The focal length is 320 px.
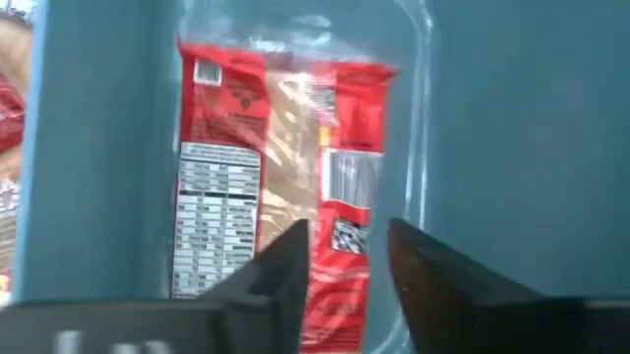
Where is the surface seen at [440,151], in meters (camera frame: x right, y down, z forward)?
(0.072, -0.015, 0.184)

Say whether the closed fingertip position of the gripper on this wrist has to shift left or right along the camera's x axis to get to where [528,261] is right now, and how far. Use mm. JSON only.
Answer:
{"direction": "right", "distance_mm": 76}

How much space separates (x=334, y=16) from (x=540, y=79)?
0.376 ft

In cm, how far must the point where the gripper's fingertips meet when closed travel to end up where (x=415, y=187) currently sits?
9.4

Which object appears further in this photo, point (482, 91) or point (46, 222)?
point (482, 91)

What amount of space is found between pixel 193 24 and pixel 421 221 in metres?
0.17

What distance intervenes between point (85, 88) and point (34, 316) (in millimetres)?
109

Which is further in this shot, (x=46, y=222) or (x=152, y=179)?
(x=152, y=179)

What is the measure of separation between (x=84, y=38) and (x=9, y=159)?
0.273 ft

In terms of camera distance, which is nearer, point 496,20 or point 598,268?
point 598,268

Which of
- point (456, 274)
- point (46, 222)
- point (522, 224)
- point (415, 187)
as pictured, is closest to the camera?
point (456, 274)

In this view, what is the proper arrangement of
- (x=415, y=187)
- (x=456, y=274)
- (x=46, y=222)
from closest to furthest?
(x=456, y=274)
(x=46, y=222)
(x=415, y=187)

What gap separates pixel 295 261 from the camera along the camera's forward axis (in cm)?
7.8

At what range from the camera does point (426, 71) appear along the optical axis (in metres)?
0.19

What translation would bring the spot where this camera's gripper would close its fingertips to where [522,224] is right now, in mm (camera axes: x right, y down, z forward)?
(76, 1, 25)

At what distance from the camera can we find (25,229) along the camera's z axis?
93 mm

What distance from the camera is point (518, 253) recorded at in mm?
135

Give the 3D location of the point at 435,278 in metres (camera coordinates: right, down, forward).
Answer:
(0.026, 0.022, 0.070)

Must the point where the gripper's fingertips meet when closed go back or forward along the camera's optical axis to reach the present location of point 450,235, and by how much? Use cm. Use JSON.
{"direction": "forward", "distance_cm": 6.5}

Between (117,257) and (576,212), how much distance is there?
0.18 meters

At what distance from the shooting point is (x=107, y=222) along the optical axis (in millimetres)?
130

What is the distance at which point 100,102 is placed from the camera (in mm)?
125

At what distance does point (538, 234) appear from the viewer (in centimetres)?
12.7

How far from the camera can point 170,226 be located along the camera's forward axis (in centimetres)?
15.9

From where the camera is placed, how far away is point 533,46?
132 mm

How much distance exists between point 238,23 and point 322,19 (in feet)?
0.16

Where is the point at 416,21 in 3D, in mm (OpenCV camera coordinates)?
(60, -95, 191)
